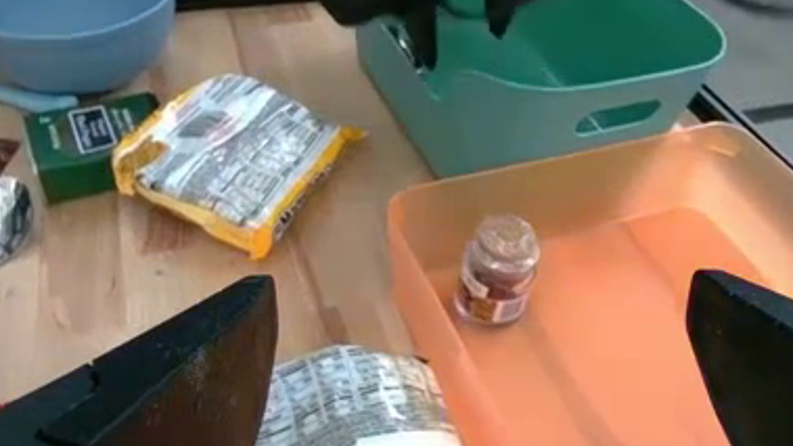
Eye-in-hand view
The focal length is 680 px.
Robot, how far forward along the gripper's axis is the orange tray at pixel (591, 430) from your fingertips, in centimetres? Estimated 18.9 cm.
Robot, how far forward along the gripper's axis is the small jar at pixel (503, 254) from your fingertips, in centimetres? Estimated 22.4 cm.
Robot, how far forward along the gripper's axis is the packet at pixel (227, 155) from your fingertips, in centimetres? Estimated 29.7 cm.
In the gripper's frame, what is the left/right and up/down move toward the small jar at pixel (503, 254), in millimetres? Move 24 mm to the right and 97 mm down.
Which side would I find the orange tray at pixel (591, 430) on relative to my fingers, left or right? From what I can see, right.
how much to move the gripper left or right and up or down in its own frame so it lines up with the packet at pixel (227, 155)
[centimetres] In the gripper's own frame, pointing the fingers straight at the packet at pixel (227, 155) calls for a shift of 13.7 cm to the left and 6.7 cm down.
